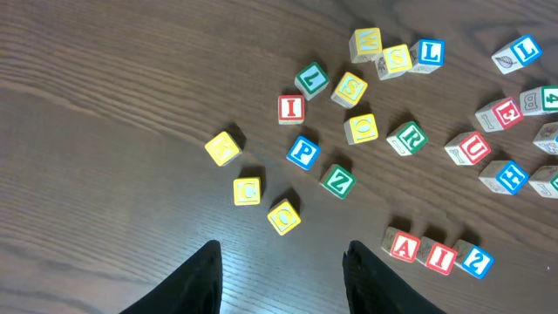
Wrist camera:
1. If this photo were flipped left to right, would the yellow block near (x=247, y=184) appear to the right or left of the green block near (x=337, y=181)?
Right.
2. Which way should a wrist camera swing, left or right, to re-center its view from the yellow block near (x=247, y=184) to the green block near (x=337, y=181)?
Right.
